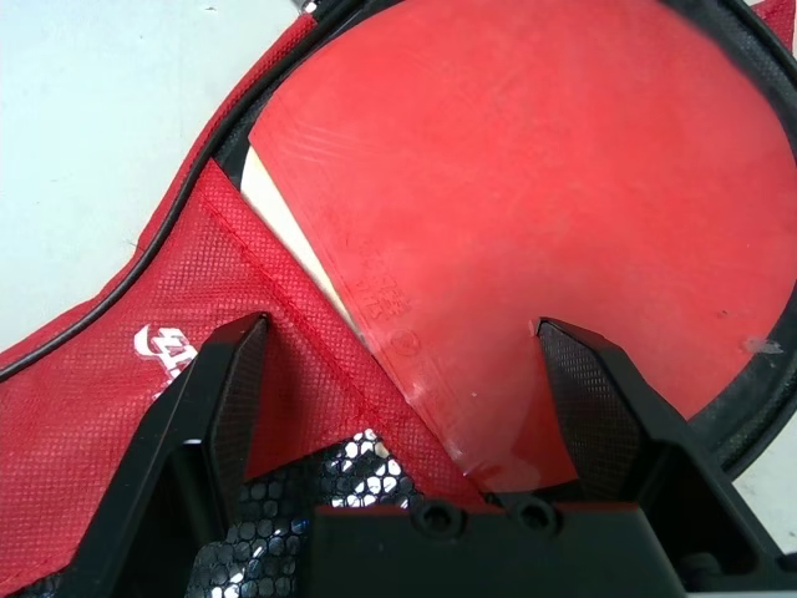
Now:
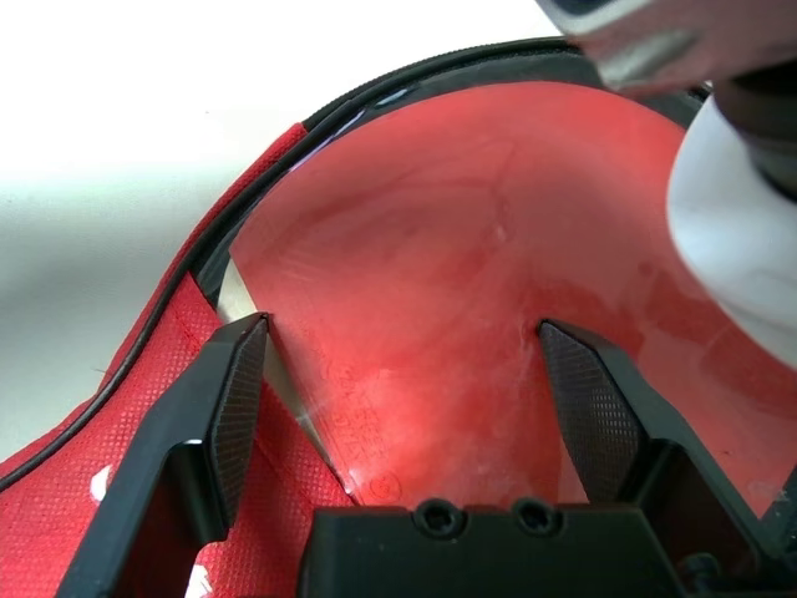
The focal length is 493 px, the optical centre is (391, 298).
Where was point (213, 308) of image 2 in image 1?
[238, 189]
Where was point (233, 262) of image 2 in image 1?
[253, 148]
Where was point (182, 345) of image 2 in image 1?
[211, 222]
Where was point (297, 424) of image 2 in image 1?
[319, 293]
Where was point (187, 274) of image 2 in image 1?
[210, 160]
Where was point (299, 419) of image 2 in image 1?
[321, 288]
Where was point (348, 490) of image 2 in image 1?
[368, 350]
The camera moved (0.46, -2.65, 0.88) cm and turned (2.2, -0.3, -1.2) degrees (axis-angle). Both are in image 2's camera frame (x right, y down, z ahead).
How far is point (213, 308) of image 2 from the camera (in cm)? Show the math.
Same point in image 1: (238, 189)
Lens distortion: small
With the camera's turn undone = (238, 189) rotated by (-2.2, 0.3, 1.2) degrees = (244, 206)
Shift in y = 206 − 308 = -102 px
Pixels from centre = 206 − 298 = -92 px
Depth = (focal length × move down − pixels from centre × move ahead) ÷ shift = (493 × (-2.65) − (-92) × 0.88) ÷ (-102) = (-1306.45 − (-80.96)) ÷ (-102) = -1225.49 ÷ (-102) = 12.0 cm
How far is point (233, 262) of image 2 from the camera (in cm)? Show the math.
Same point in image 1: (253, 148)
Lens distortion: small
With the camera's turn undone = (253, 148) rotated by (-2.2, 0.3, 1.2) degrees = (260, 166)
Shift in y = 166 − 262 = -96 px
Pixels from centre = 166 − 298 = -132 px
Depth = (focal length × move down − pixels from centre × move ahead) ÷ shift = (493 × (-2.65) − (-132) × 0.88) ÷ (-96) = (-1306.45 − (-116.16)) ÷ (-96) = -1190.29 ÷ (-96) = 12.4 cm
